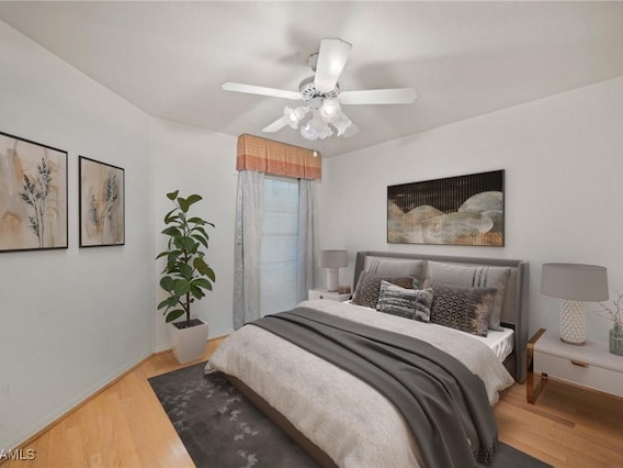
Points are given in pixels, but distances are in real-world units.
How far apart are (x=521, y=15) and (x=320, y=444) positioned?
2.56 metres

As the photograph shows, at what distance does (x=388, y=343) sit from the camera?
1.87 m

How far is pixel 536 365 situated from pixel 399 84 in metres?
2.42

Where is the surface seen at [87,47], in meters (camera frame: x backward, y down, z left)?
(-1.86, -1.24, 1.50)

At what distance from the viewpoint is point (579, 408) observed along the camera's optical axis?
2093 mm

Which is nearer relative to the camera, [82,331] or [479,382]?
[479,382]

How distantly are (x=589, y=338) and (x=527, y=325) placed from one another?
402 millimetres

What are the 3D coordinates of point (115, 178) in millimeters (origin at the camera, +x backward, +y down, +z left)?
(-2542, -506, 1786)

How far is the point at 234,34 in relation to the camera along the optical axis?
5.58 ft

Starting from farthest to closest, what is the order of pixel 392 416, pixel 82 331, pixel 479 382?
1. pixel 82 331
2. pixel 479 382
3. pixel 392 416

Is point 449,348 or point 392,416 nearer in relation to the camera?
point 392,416

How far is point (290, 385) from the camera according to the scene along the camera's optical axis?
5.60 feet

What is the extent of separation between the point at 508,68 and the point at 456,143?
1039 millimetres

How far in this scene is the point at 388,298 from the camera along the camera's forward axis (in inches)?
106

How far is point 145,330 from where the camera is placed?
2925 millimetres

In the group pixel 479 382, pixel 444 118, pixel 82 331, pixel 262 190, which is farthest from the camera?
pixel 262 190

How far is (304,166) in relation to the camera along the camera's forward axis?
162 inches

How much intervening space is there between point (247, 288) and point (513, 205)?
3.07 meters

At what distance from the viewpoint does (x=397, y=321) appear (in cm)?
234

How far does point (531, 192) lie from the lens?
2.59m

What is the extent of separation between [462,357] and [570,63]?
86.5 inches

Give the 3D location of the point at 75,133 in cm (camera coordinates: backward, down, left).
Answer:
(-213, -77, 181)

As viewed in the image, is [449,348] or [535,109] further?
[535,109]
